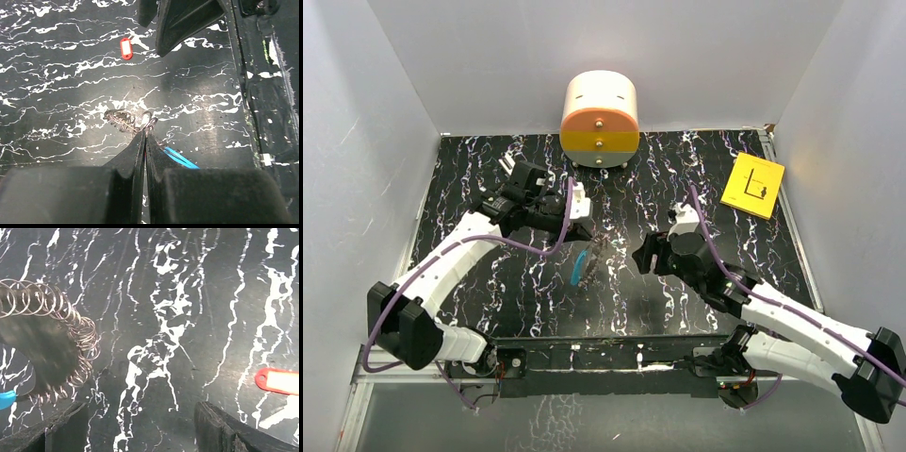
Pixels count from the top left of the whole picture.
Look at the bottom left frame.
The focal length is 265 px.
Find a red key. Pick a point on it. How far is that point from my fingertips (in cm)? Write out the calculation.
Where the fingertips would meet: at (132, 401), depth ≈ 14.9 cm
Red key: at (283, 382), depth ≈ 25.1 cm
Forward = object depth − fingertip depth = 25.1 − 14.9 = 10.2 cm
Right of the fingertips ≈ 13.9 cm
Down from the fingertips ≈ -0.7 cm
Straight-line distance = √(forward² + right² + down²) = √(10.2² + 13.9² + (-0.7)²) = 17.3 cm
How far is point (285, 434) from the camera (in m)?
0.246
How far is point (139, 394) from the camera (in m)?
0.304
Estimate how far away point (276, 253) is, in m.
0.276
